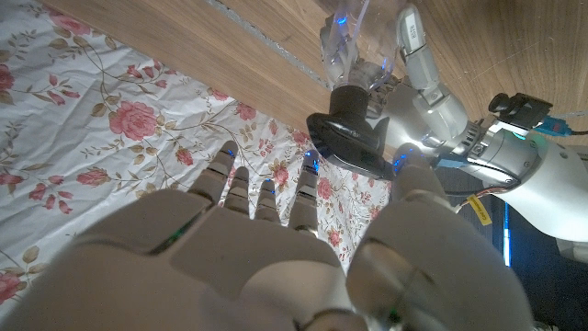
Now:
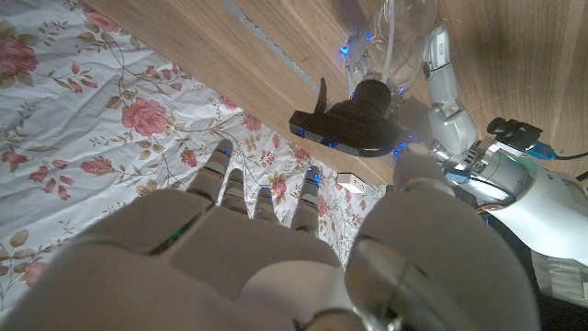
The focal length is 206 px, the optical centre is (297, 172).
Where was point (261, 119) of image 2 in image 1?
[255, 107]
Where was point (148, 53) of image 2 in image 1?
[126, 52]
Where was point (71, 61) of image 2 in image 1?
[47, 72]
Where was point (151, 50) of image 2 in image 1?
[128, 48]
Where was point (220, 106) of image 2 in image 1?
[209, 98]
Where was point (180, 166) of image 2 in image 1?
[176, 166]
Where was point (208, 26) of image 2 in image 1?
[177, 14]
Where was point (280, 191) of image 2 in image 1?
[282, 179]
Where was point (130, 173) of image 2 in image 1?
[127, 179]
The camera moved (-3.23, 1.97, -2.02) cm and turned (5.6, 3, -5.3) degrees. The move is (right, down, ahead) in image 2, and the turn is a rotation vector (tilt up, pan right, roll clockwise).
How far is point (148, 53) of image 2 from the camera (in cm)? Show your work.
Match in image 1: (126, 52)
Lens distortion: small, but non-square pixels can throw off triangulation
Estimated depth: about 46.7 cm
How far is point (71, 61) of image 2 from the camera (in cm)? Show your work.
Match in image 1: (47, 72)
Lens distortion: small, but non-square pixels can throw off triangulation
Estimated depth: about 38.6 cm
